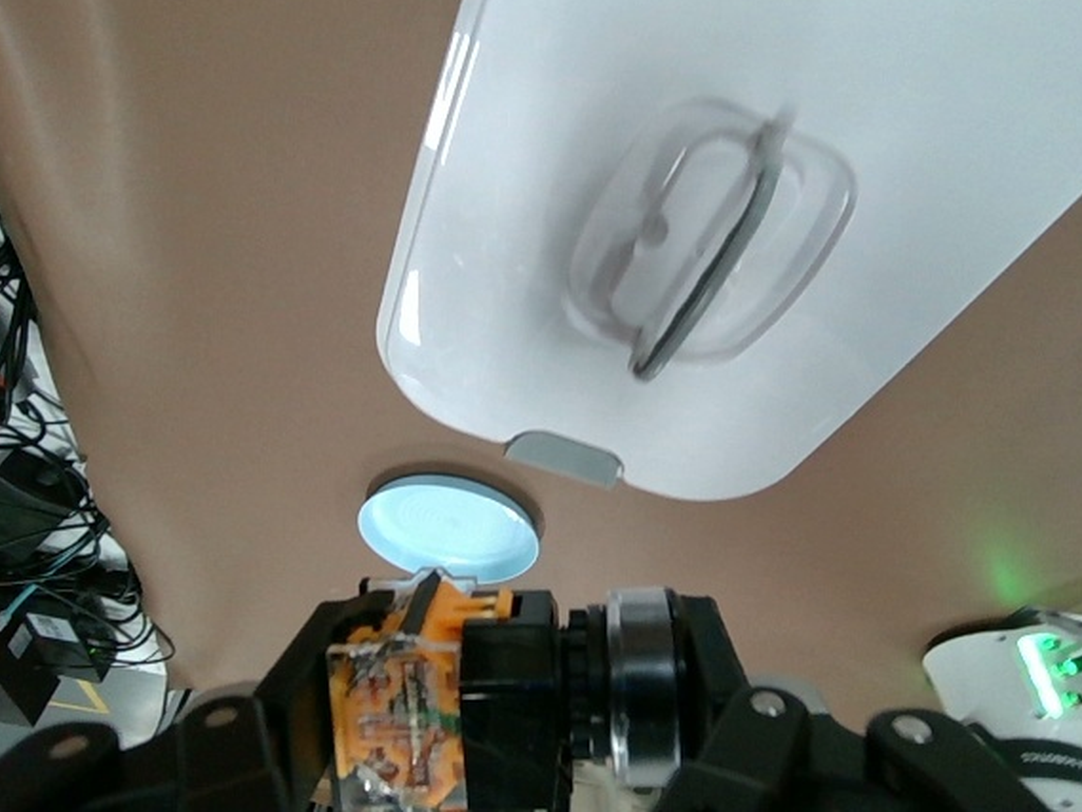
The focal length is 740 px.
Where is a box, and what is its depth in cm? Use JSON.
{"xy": [579, 52], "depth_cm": 25.4}
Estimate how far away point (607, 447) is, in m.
0.401
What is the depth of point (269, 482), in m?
0.742
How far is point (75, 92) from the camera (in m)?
0.452
